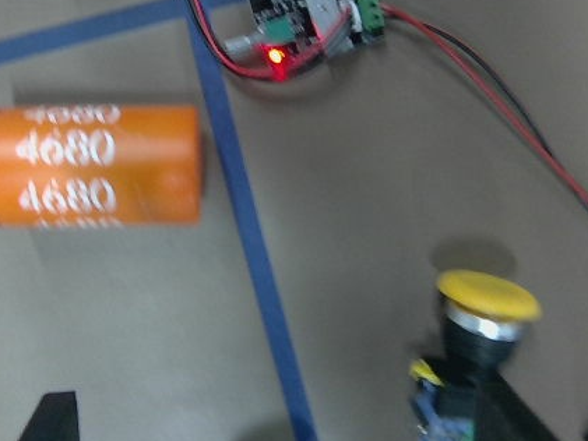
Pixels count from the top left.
(1) How far to the side of the end effector does the yellow-capped button at (485, 295) lie, in centimeters?
Solution: 9.1 centimeters right.
(2) The yellow-capped button at (485, 295) — how far ahead of the fingertips along the approach axis, in centimeters?
Solution: 9.6 centimeters.
